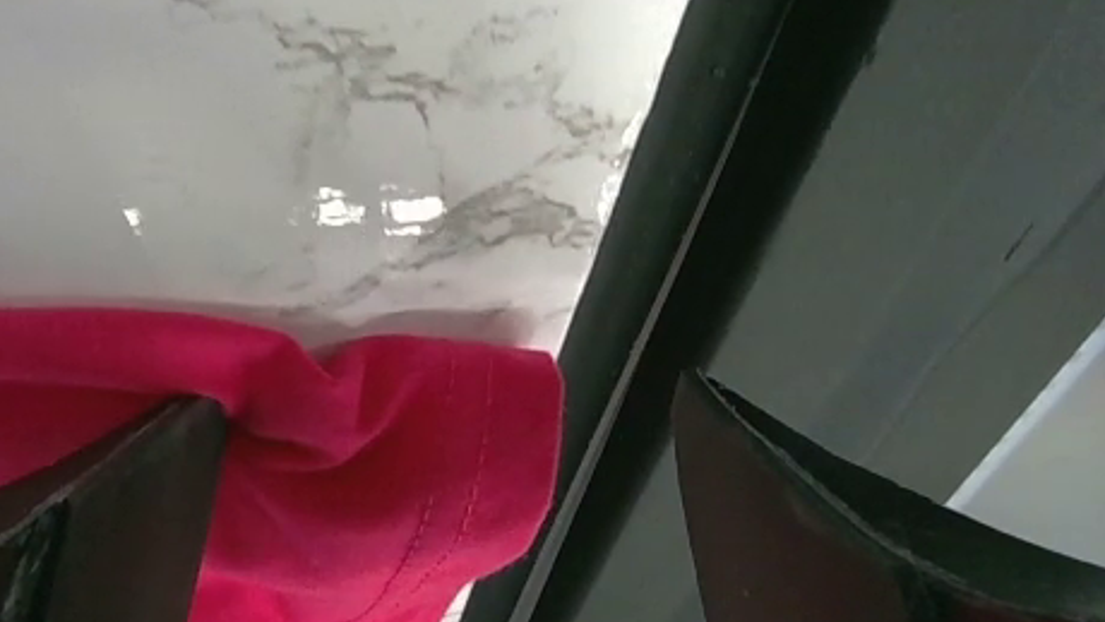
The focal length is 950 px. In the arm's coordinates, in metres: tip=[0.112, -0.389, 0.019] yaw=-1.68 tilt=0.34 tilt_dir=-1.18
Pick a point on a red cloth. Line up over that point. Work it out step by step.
Red cloth: pixel (392, 459)
Where the gripper would land: (440, 394)
Error right in the picture ≈ -0.009 m
Error up in the picture ≈ -0.007 m
Picture right, in the arm's axes = (cos(yaw), sin(yaw)) = (cos(-1.68), sin(-1.68)) = (-0.109, -0.994)
Picture up, in the arm's axes = (-sin(yaw), cos(yaw)) = (0.994, -0.109)
Move = error right · picture right + error up · picture up = -0.009 · (-0.109, -0.994) + (-0.007) · (0.994, -0.109) = (-0.006, 0.010) m
Goal = tip + move = (0.112, -0.389) + (-0.006, 0.010) = (0.106, -0.379) m
Distance to move = √((-0.006)² + 0.010²) = 0.012 m
Lined up already (within 0.02 m)? 0.012 < 0.02, so yes
